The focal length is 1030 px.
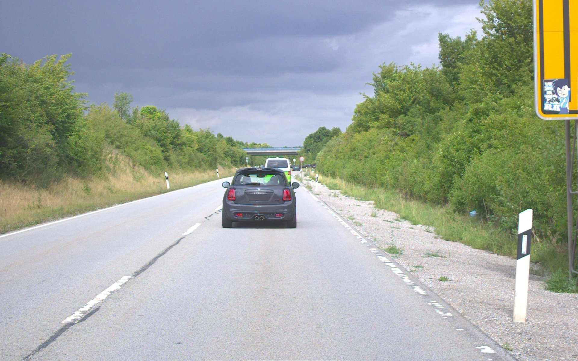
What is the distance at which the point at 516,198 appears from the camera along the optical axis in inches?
816

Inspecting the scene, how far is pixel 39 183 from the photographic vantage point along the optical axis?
40983 mm

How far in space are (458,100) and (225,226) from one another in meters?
29.4

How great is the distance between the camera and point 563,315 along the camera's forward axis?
10691mm

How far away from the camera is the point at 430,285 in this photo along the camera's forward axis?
42.1ft

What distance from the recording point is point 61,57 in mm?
56160

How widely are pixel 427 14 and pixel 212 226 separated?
1233 centimetres

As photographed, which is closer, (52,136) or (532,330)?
(532,330)

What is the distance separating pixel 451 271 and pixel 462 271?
0.53 feet

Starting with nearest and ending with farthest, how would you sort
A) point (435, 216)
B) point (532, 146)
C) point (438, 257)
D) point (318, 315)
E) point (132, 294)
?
point (318, 315), point (132, 294), point (438, 257), point (532, 146), point (435, 216)

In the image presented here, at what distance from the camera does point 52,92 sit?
147ft

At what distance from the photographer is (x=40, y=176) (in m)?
41.3

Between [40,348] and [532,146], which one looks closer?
[40,348]

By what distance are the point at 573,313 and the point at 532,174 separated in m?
10.8

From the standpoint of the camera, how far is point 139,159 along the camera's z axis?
7661 centimetres

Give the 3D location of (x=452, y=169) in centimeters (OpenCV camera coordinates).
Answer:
(533, -23, 3321)

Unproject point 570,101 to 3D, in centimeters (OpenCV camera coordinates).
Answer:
(345, -91, 1256)

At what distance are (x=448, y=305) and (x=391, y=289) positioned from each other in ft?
4.56

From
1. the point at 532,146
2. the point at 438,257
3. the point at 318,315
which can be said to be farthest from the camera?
the point at 532,146

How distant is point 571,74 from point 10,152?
2868 centimetres

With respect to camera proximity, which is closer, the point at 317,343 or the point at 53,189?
the point at 317,343

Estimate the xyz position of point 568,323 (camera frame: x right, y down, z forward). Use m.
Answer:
(2.72, 1.41, 9.98)

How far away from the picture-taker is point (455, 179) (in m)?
33.5
